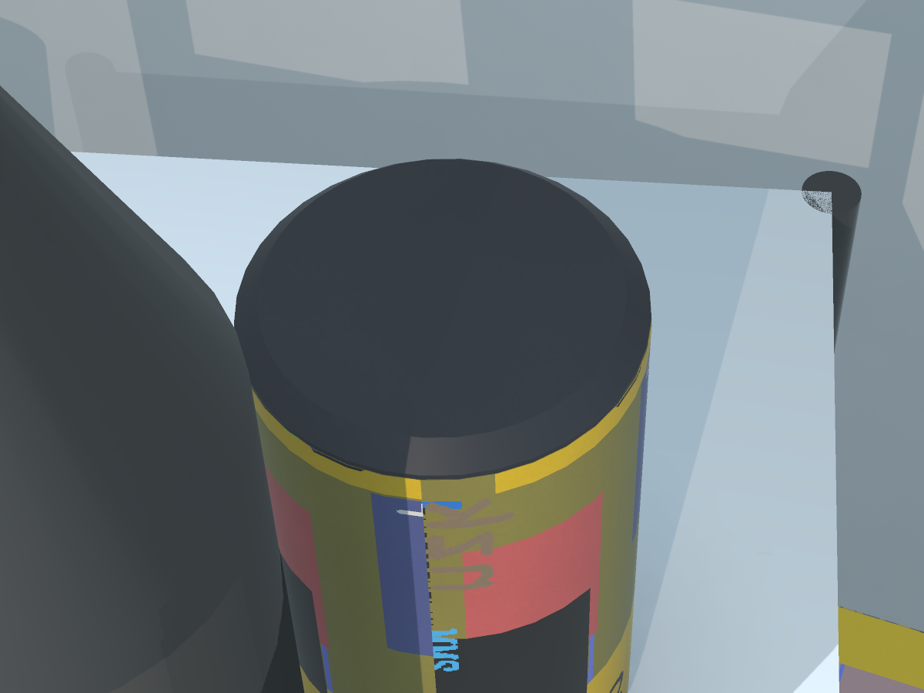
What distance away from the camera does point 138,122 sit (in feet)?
3.700

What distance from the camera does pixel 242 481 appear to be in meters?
0.225

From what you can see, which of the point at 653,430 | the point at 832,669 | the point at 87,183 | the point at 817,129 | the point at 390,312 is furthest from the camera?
the point at 817,129

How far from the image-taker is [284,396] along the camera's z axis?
31.5cm

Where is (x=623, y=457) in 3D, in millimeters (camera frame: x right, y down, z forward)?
(26, 18, 331)

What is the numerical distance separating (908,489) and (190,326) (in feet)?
3.058

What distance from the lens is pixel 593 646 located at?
36.5 cm

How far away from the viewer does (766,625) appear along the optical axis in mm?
427

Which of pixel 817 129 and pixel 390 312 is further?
pixel 817 129

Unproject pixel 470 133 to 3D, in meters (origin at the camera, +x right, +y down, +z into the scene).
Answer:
(0.004, -0.106, 1.034)

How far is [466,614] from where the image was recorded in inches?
13.26

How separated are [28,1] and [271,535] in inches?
34.99

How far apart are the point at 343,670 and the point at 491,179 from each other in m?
0.090

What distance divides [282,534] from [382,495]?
0.039m

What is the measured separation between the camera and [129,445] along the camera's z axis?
20.8cm

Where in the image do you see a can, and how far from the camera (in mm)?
[452, 430], 308 mm

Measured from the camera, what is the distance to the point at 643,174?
3.310 ft

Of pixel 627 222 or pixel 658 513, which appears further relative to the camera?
pixel 627 222
